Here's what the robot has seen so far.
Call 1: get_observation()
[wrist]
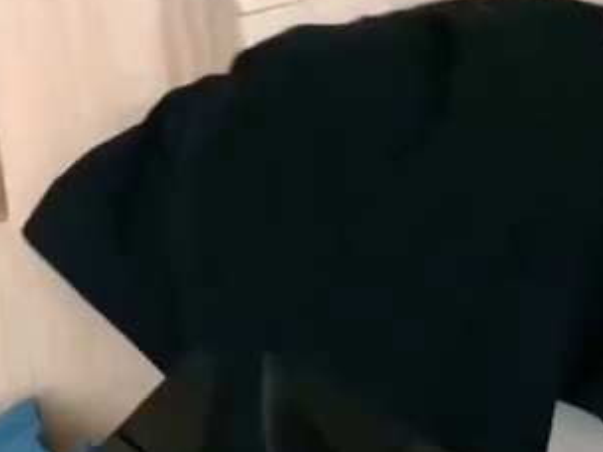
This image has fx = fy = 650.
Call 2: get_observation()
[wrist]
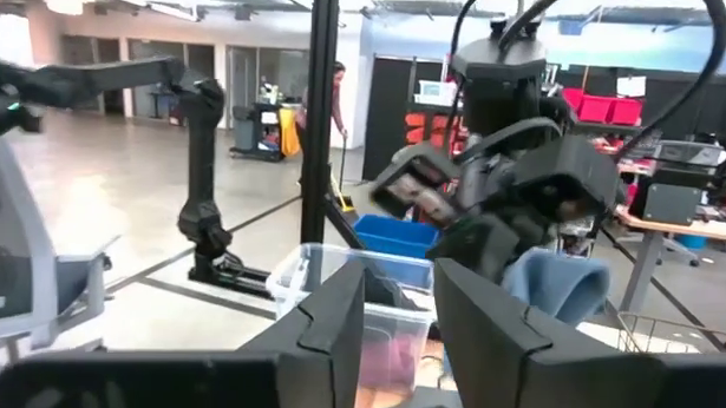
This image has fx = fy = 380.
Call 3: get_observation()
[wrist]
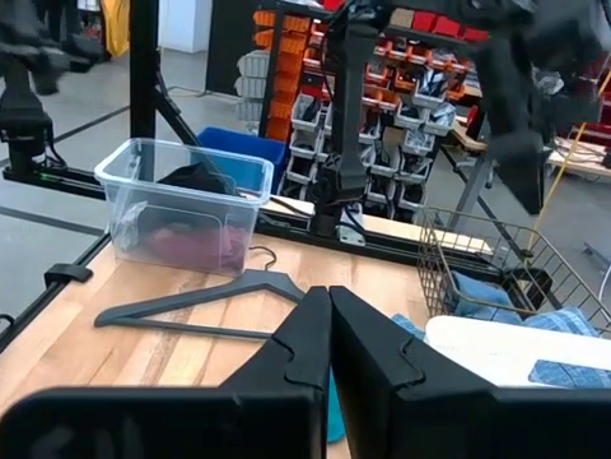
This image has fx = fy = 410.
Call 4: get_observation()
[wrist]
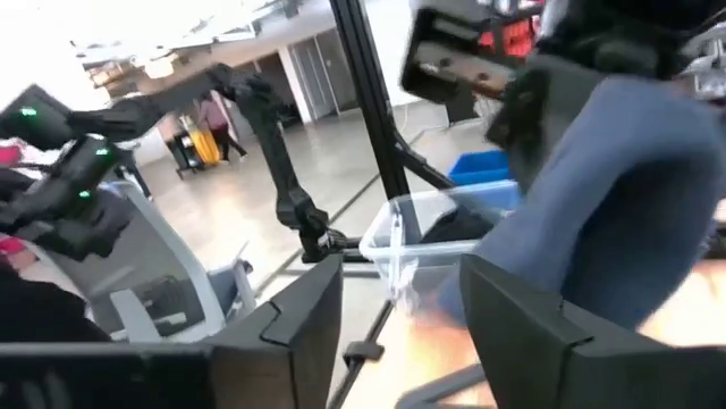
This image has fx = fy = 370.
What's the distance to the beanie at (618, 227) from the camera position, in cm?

Depth: 11.9 centimetres.

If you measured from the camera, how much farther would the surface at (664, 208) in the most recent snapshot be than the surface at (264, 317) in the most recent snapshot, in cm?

Looks like 4.3 centimetres.

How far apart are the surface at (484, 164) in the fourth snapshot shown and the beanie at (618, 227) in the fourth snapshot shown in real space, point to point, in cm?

Close to 281.8 centimetres.

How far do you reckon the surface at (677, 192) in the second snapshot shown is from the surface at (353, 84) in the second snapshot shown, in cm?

About 425.6 centimetres apart.

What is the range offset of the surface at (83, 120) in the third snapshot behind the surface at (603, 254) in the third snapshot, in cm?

The surface at (83, 120) in the third snapshot is 56.7 centimetres farther back.

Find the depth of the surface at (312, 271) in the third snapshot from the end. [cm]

72.7 centimetres.

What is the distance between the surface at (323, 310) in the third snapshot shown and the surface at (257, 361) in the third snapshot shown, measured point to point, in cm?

About 2.4 centimetres apart.

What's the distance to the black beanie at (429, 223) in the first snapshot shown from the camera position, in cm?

Maybe 16.5 centimetres.

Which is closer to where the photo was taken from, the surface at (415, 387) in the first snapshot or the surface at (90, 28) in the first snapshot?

That's the surface at (415, 387) in the first snapshot.

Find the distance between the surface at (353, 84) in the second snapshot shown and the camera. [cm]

549.2 centimetres or so.

